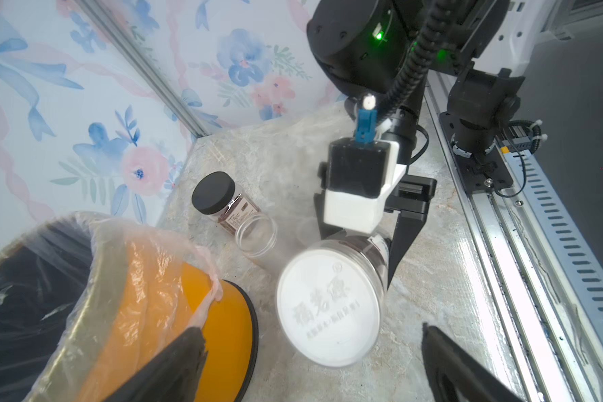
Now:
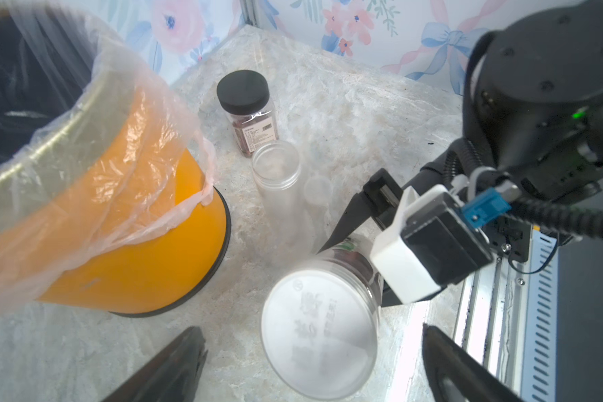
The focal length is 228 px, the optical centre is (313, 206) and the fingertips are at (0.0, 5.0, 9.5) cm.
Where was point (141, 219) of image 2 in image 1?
[168, 340]
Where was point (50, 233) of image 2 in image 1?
[102, 388]
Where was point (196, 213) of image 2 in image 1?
[213, 310]
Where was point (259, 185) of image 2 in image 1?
[251, 258]
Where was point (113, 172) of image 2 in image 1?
[132, 315]
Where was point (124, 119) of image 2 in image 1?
[126, 271]
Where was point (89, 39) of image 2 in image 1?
[83, 230]
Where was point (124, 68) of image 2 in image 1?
[113, 235]
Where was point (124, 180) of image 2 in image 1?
[143, 317]
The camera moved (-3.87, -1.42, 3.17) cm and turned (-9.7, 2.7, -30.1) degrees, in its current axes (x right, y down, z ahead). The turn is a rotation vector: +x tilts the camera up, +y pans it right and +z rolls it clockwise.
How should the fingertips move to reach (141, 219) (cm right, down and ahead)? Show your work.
Match in image 1: (168, 340)
Lens distortion: small, but non-square pixels can throw off triangulation
Depth ≈ 19.6 cm
Right of the camera ≈ -14.9 cm
Down from the camera ≈ 1.0 cm
From the fingertips = (right, down, depth) − fingertips = (-14.9, 1.0, 19.6) − (0.0, 5.0, 9.5) = (-14.9, -4.0, 10.1) cm
Is that point where the fingertips would close? no
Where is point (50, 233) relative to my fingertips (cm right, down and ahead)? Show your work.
Match in image 1: (102, 388)
Lens distortion: small, but non-square pixels can throw off triangulation
Depth ≈ 14.3 cm
Right of the camera = (x − centre x) × depth ÷ focal length = (50 − 313) × 14.3 ÷ 228 = -16.5 cm
Down from the camera = (y − centre y) × depth ÷ focal length = (233 − 206) × 14.3 ÷ 228 = 1.7 cm
From the fingertips = (right, down, depth) − fingertips = (-16.5, 1.7, 14.3) − (0.0, 5.0, 9.5) = (-16.5, -3.3, 4.8) cm
Is that point where the fingertips would close? no
